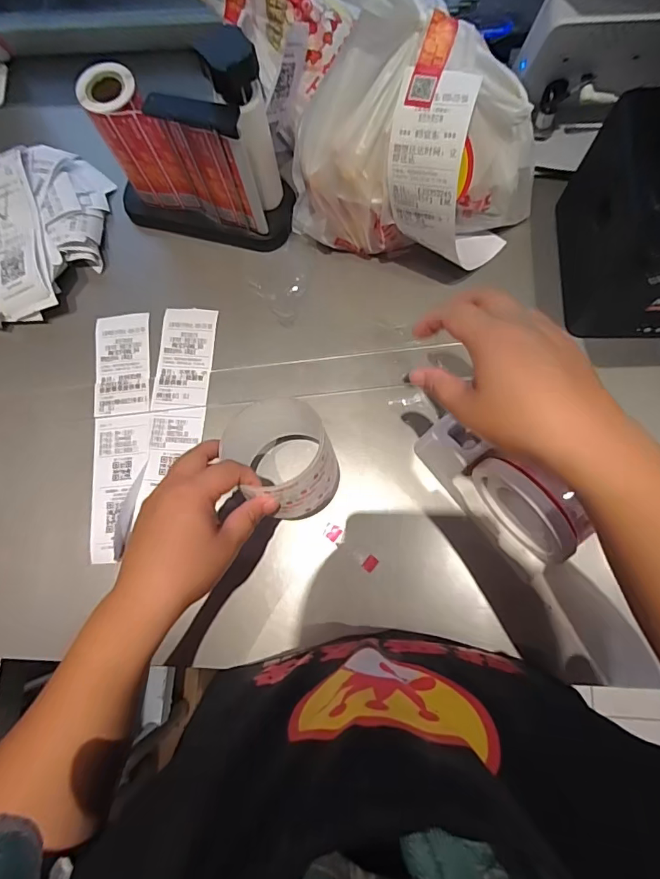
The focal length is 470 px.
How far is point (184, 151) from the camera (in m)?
0.392
